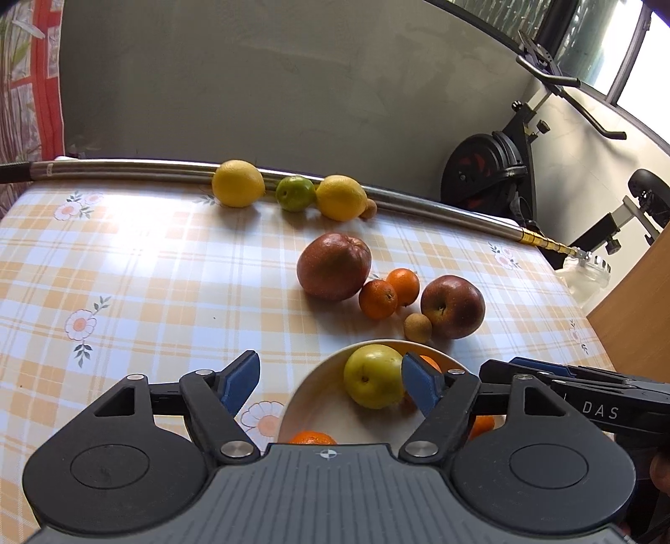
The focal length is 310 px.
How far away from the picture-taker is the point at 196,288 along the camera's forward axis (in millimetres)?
266

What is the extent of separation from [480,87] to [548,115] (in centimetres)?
36.0

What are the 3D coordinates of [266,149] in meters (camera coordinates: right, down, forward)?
(-0.289, -0.617, 1.334)

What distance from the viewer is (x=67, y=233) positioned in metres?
0.255

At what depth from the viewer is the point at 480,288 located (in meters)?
0.388

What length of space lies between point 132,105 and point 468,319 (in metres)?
1.498

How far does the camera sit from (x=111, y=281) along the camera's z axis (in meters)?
0.239

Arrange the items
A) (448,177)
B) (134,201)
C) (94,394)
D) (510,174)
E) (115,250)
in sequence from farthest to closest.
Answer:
1. (448,177)
2. (510,174)
3. (134,201)
4. (115,250)
5. (94,394)

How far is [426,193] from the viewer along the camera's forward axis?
1.627 metres

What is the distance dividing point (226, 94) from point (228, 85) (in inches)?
1.70

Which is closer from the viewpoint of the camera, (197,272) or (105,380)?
(105,380)

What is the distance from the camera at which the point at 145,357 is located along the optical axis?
0.208 meters

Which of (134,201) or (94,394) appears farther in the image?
(134,201)

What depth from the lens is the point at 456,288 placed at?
27.9 cm

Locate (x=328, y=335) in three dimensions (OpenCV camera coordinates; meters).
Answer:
(-0.001, 0.047, 0.274)

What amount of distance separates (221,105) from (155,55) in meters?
0.396

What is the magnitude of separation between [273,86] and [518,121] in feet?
3.325

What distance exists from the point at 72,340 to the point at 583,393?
1.146 feet

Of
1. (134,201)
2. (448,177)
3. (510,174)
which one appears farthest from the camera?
(448,177)

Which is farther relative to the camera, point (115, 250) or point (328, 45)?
point (328, 45)

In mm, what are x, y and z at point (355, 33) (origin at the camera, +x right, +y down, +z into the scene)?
(107, -1017, 973)

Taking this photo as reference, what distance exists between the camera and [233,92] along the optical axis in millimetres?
1102

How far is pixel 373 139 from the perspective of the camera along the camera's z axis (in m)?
1.365
